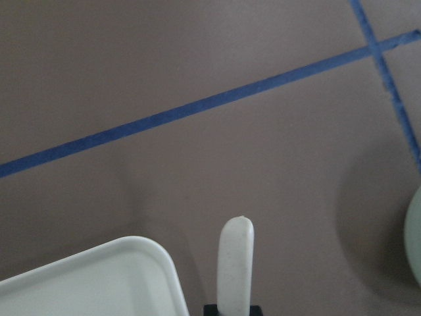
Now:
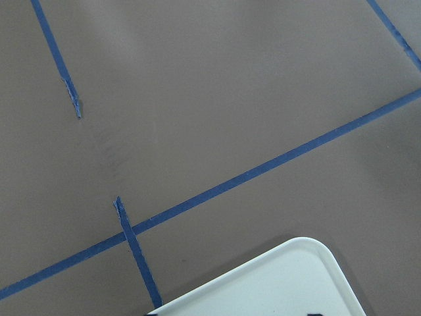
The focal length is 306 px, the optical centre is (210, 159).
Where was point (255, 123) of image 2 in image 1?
[74, 87]
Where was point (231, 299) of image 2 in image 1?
out of view
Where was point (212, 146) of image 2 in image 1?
[3, 108]
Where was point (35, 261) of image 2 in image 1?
out of view
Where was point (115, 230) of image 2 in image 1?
out of view
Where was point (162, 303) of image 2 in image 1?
out of view
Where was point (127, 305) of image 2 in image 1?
out of view
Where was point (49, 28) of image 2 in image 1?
out of view
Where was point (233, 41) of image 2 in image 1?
out of view
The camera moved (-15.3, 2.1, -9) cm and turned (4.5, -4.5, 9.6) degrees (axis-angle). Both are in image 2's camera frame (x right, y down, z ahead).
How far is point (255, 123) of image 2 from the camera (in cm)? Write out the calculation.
Match in image 1: (74, 87)
Lens distortion: small
With the camera's turn undone = (74, 87) rotated by (-4.5, 4.5, -9.6) degrees = (96, 134)
Disparity in x = 96 - 255 = -159 px
Pixels from centre = 96 - 210 = -114 px
Depth = (focal length · move right - pixels from centre · move ahead) / disparity = (306 · (-15.3) - (-114) · (-9)) / (-159) = (-4681.8 - 1026) / (-159) = -5707.8 / (-159) = 35.9 cm
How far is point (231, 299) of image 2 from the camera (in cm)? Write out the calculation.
Match in image 1: out of view, so can't triangulate
Depth ≈ 30.9 cm
